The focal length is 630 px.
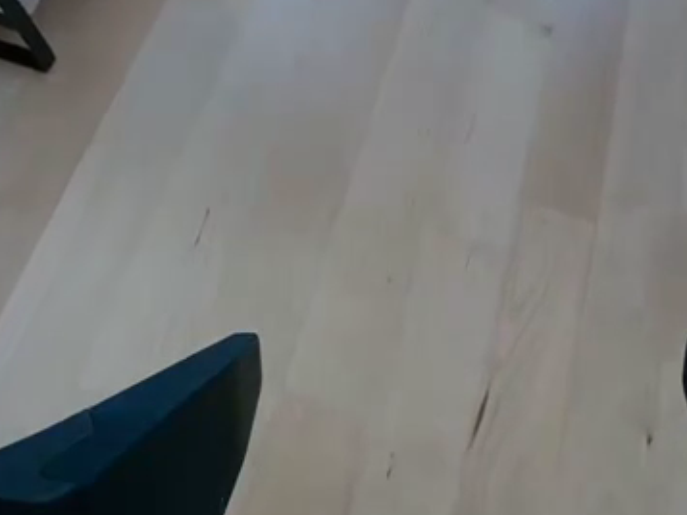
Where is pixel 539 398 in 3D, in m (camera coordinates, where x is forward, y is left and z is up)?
(0.309, -0.100, -0.072)

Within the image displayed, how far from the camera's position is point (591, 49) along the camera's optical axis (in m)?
0.385

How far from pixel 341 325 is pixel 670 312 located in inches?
7.12

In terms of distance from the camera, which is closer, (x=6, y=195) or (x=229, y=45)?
(x=6, y=195)

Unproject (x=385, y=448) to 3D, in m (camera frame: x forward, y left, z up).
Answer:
(0.300, -0.021, -0.092)

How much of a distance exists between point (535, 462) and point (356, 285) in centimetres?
12.6

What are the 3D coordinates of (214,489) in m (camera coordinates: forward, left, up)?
(0.092, 0.018, -0.033)

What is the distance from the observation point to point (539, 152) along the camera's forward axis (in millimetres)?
357

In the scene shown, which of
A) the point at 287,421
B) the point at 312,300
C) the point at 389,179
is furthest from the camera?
the point at 389,179

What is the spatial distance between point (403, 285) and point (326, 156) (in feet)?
0.282

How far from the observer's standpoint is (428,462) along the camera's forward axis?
0.978ft

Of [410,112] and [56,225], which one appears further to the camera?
[410,112]

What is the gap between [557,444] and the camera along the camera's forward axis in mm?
302

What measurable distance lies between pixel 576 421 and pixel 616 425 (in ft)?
0.071

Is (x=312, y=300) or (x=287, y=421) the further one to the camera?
(x=312, y=300)

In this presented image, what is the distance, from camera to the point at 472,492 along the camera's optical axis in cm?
29.4

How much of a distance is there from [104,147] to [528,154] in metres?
0.236

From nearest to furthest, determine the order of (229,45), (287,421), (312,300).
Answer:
(287,421)
(312,300)
(229,45)

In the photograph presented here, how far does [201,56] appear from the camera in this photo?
0.372 m

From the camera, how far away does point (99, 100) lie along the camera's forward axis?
14.14 inches

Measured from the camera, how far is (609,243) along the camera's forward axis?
0.339 metres

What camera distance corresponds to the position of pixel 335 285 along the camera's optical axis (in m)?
0.327

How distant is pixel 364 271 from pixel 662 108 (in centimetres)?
21.9
